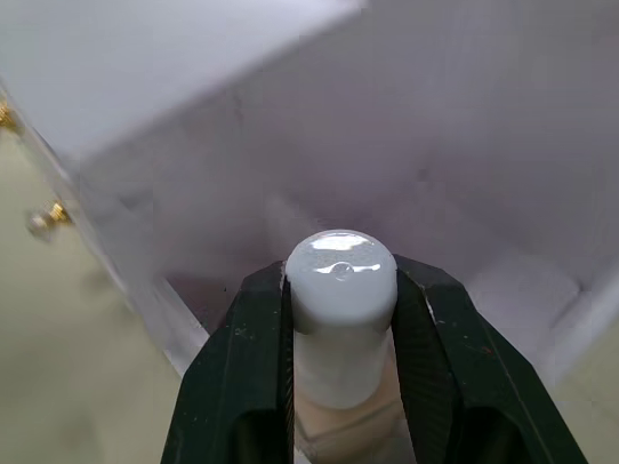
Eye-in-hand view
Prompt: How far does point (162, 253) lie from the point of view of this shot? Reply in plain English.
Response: Maybe 153 mm.

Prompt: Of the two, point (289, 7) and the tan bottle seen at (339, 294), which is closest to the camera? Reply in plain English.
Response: The tan bottle seen at (339, 294), by the look of it.

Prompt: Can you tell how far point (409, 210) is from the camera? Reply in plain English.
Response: 253 mm or so.

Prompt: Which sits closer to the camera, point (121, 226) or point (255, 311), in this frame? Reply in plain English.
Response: point (255, 311)

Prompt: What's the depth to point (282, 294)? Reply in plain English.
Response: Depth: 80 mm.

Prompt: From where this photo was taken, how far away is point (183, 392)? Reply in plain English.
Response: Roughly 61 mm from the viewpoint.

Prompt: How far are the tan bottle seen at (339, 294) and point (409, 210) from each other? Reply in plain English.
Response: It comes to 178 mm.

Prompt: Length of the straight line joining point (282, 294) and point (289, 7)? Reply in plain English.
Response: Just about 125 mm.

